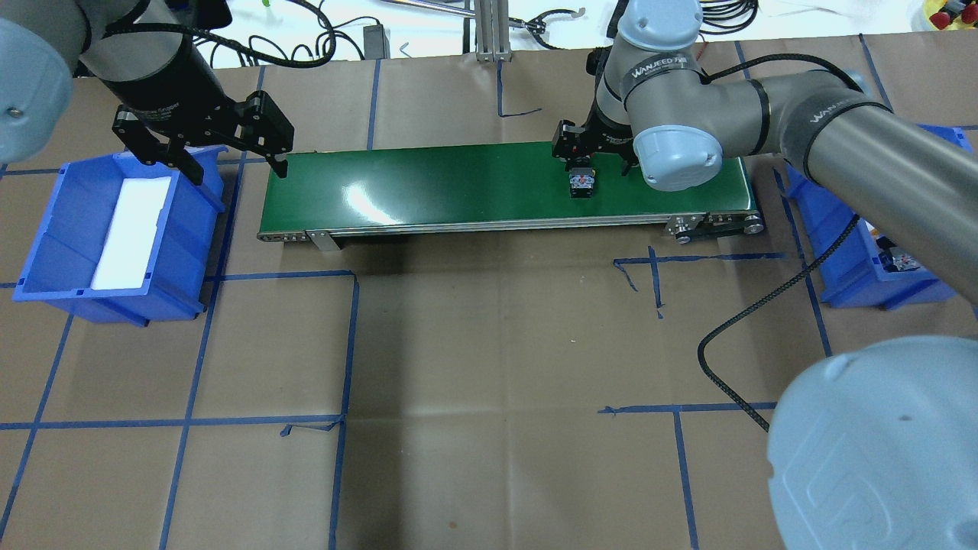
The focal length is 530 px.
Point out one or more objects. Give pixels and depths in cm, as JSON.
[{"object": "black power adapter", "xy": [376, 40], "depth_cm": 121.2}, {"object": "aluminium frame post", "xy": [491, 17], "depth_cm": 97.5}]
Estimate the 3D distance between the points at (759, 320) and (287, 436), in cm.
73.7
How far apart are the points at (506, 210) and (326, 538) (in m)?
0.54
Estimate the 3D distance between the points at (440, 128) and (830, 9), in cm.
91.9
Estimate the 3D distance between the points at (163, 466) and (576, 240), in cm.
71.7
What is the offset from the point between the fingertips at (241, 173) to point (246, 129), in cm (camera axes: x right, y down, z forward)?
3.2, -3.1, -5.8
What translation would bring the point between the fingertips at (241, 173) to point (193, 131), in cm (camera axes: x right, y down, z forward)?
-0.5, -2.3, -8.2
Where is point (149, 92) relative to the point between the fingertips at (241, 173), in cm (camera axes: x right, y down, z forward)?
0.3, -3.2, -15.9
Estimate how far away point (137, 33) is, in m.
0.38
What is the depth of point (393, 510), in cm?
74.2
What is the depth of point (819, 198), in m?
0.83
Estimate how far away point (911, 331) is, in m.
0.81
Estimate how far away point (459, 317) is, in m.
0.85
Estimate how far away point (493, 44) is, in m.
1.03
